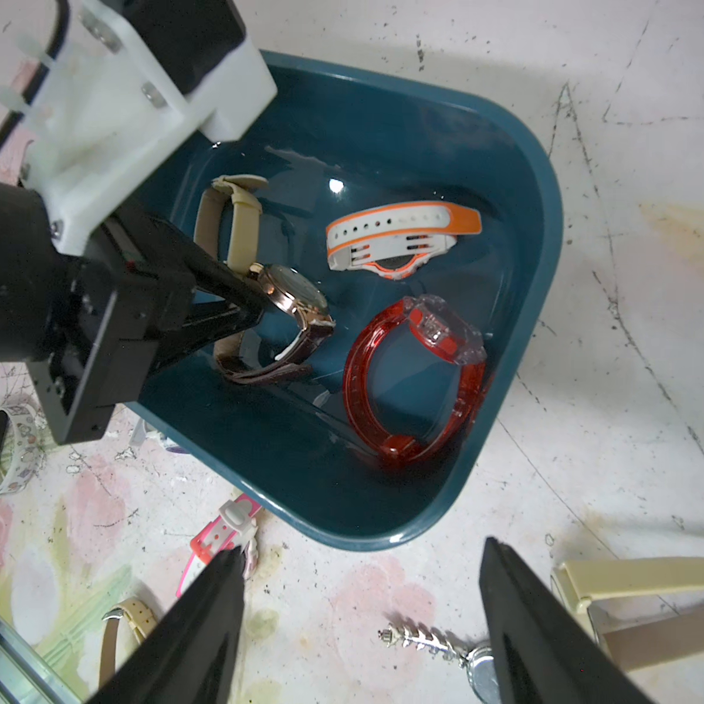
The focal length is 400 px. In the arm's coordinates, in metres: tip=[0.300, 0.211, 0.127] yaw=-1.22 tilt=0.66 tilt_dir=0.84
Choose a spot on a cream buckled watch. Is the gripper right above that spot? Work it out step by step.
Cream buckled watch: pixel (672, 604)
Spot straight below the gripper: (406, 514)
Error right in the image ≈ 0.097 m
Error up in the image ≈ -0.042 m
Image right, in the arm's axes = (cos(yaw), sin(yaw)) = (cos(-1.22), sin(-1.22)) = (0.344, -0.939)
Image up, in the arm's axes = (-sin(yaw), cos(yaw)) = (0.939, 0.344)
Move = error right × image right + error up × image up = 0.097 × (0.344, -0.939) + (-0.042) × (0.939, 0.344) = (-0.006, -0.106) m
Goal = tip + move = (0.300, 0.211) + (-0.006, -0.106) = (0.294, 0.105) m
Distance to move = √((-0.006)² + (-0.106)²) = 0.106 m
Lined up (within 0.02 m)? 0.106 ≥ 0.02, so no
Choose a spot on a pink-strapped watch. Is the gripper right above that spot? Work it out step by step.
Pink-strapped watch: pixel (227, 530)
Spot straight below the gripper: (406, 514)
Error right in the image ≈ -0.107 m
Error up in the image ≈ -0.029 m
Image right, in the arm's axes = (cos(yaw), sin(yaw)) = (cos(-1.22), sin(-1.22)) = (0.344, -0.939)
Image up, in the arm's axes = (-sin(yaw), cos(yaw)) = (0.939, 0.344)
Move = error right × image right + error up × image up = -0.107 × (0.344, -0.939) + (-0.029) × (0.939, 0.344) = (-0.064, 0.090) m
Goal = tip + move = (0.300, 0.211) + (-0.064, 0.090) = (0.236, 0.301) m
Distance to move = √((-0.064)² + 0.090²) = 0.110 m
Lined up (within 0.02 m)? 0.110 ≥ 0.02, so no
